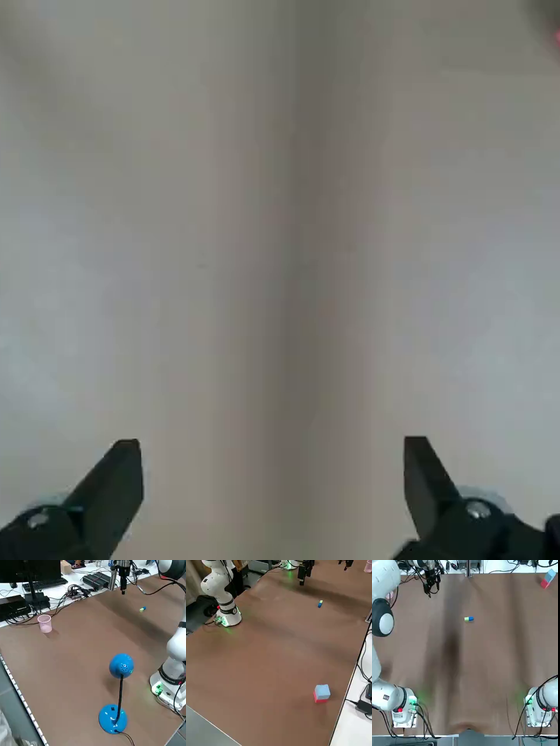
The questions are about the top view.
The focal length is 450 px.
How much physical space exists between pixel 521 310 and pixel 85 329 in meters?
0.573

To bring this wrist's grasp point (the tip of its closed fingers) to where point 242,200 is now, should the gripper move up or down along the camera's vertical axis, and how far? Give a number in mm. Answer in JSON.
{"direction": "up", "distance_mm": 156}

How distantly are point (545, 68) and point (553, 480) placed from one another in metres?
0.541

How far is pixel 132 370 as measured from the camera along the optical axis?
61.9cm

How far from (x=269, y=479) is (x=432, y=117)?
52.3 cm

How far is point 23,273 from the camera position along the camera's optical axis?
0.604 m

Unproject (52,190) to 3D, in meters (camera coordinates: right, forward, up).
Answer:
(-0.289, 0.584, 0.113)

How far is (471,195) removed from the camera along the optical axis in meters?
0.549

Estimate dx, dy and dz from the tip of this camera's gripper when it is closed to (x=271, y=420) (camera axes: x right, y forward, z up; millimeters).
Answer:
(-10, 460, -136)

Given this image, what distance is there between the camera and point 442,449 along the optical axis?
604 millimetres

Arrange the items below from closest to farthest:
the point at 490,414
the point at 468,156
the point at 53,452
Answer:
the point at 468,156 → the point at 490,414 → the point at 53,452

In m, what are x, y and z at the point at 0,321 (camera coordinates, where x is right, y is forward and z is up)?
(-0.372, 0.616, -0.055)

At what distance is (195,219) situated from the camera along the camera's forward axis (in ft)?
1.905

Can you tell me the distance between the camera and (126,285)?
23.62 inches

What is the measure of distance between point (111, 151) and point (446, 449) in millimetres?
588

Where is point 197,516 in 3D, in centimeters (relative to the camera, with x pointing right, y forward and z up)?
(-11.7, 64.4, -33.7)

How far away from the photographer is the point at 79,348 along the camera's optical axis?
0.618 m

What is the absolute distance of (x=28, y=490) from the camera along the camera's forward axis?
0.653 meters

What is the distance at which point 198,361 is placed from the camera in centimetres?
61.2

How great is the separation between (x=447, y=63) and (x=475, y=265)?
24.7cm

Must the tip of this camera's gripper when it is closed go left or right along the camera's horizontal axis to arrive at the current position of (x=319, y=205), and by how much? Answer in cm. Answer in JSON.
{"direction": "right", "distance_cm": 5.0}

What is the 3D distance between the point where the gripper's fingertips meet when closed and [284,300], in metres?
0.435

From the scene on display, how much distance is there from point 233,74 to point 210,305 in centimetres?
28.7

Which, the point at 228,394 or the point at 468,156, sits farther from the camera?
the point at 228,394

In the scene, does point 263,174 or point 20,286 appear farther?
point 20,286

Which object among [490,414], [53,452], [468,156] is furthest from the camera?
[53,452]
